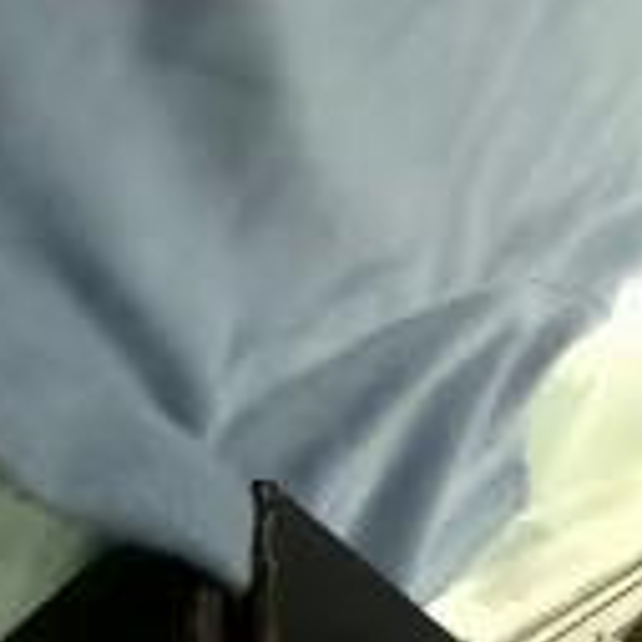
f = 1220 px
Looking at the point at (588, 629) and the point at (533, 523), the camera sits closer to the point at (533, 523).
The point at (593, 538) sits fifty-two centimetres from the camera.
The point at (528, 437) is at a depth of thirty-eight centimetres.
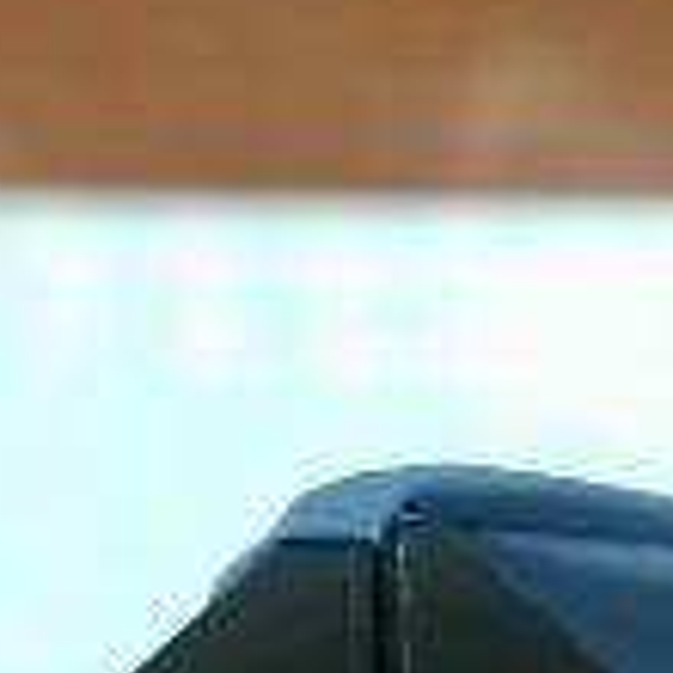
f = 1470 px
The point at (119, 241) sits eighty-two centimetres from the camera.
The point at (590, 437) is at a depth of seventy-eight centimetres.
